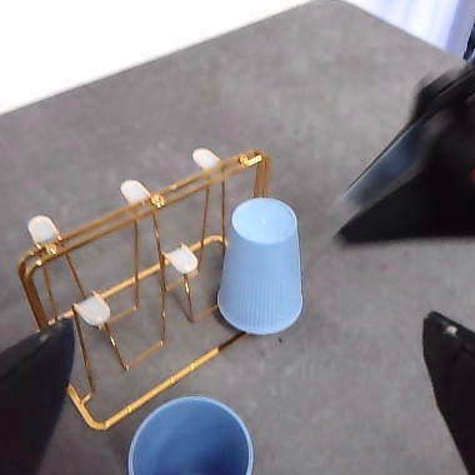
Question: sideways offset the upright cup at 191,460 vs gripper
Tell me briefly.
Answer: 0.047 metres left or so.

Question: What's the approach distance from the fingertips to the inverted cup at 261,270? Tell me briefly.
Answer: About 0.329 metres along the axis.

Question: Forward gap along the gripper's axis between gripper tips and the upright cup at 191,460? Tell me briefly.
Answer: Around 0.249 metres forward.

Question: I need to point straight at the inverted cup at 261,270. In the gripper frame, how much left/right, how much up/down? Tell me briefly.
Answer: You'd move 0.011 metres right and 0.142 metres down.

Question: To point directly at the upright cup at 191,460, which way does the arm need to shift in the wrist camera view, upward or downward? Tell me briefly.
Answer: Down, in the camera frame.

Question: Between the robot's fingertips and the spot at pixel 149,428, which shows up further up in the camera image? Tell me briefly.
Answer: In the camera image, the robot's fingertips appear further up.

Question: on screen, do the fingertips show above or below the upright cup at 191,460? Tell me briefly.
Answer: In the photo, the fingertips are above the upright cup at 191,460.

